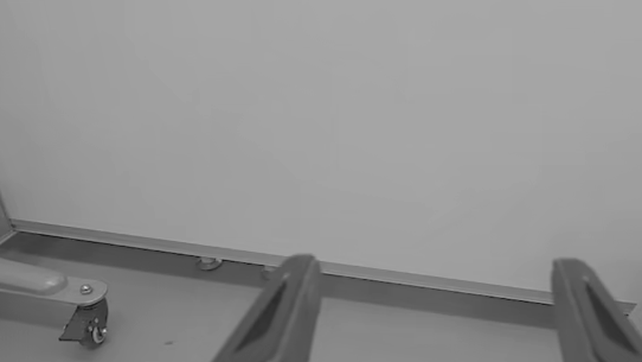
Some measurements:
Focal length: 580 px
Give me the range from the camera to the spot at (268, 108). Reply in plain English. That's 30.4 inches.
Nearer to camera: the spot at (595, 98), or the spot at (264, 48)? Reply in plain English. Pretty sure it's the spot at (595, 98).
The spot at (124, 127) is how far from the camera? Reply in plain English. It's about 33.6 inches away.
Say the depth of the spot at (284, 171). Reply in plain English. It's about 31.7 inches away.
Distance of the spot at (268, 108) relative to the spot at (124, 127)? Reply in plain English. 8.5 inches or so.
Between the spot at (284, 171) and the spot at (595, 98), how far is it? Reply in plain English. It's about 15.9 inches.
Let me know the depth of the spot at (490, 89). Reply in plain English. Looks like 26.4 inches.
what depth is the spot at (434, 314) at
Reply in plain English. That's 34.0 inches.
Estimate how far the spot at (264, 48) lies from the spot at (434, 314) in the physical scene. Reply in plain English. Around 17.6 inches.
